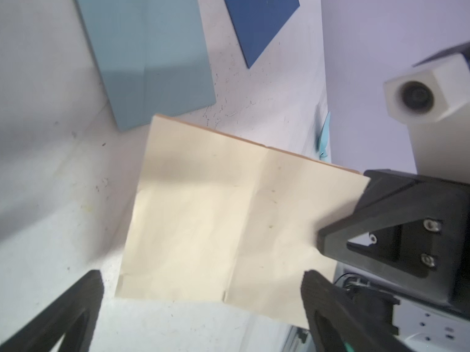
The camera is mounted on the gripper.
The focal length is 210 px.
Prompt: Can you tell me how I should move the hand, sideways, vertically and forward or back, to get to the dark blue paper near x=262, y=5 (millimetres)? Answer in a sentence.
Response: To bring the fingertips to the dark blue paper near x=262, y=5, the gripper must move 78 millimeters right, 142 millimeters up and 278 millimeters forward.

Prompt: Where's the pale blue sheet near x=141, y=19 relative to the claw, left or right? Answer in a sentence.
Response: Horizontally, the pale blue sheet near x=141, y=19 is offset from the gripper to the left.

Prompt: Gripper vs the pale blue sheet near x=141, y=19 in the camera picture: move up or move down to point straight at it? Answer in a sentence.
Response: Pointing the TCP at the pale blue sheet near x=141, y=19 means moving it in the image up.

